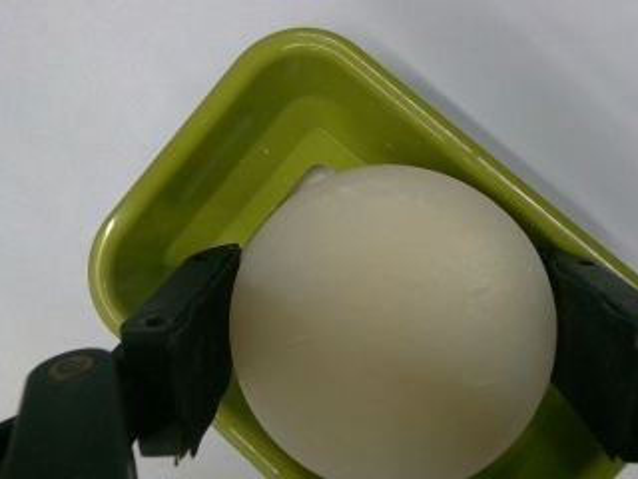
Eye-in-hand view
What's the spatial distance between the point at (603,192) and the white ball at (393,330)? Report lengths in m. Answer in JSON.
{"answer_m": 0.090}
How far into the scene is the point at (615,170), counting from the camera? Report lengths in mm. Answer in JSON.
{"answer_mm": 123}
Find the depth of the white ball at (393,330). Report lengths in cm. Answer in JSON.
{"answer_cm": 7.7}
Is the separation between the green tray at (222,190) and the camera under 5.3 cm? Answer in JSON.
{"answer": false}
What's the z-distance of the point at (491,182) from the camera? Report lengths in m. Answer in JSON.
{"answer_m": 0.100}
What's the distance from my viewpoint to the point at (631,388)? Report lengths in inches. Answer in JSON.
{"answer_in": 2.5}
